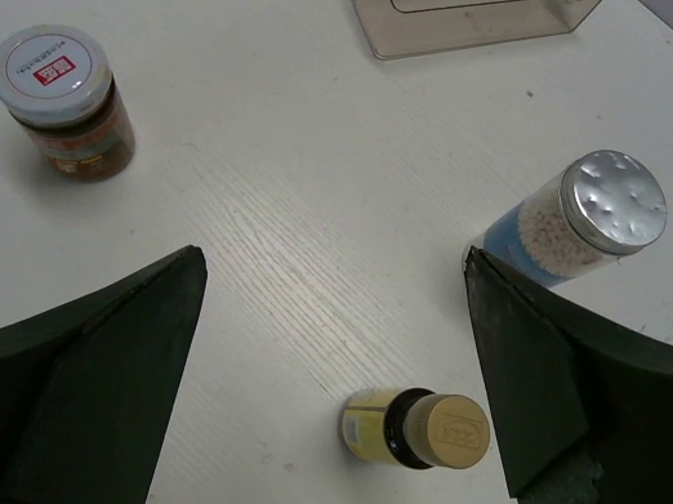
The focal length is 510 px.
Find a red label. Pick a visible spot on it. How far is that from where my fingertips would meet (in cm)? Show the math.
Where the fingertips would meet: pixel (334, 259), depth ≈ 14.9 cm
Red label: pixel (62, 66), depth ≈ 28.8 cm
Ahead = object depth - fingertip depth = 28.8 - 14.9 = 13.9 cm
Right of the fingertips ≈ -16.3 cm
Down from the fingertips ≈ -9.6 cm
Total distance = sqrt(ahead^2 + right^2 + down^2) = sqrt(13.9^2 + (-16.3)^2 + (-9.6)^2) = 23.5 cm
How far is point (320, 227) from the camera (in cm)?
38.5
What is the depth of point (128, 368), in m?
0.101
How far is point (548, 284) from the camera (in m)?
0.327
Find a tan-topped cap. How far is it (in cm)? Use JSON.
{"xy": [446, 427], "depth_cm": 20.2}
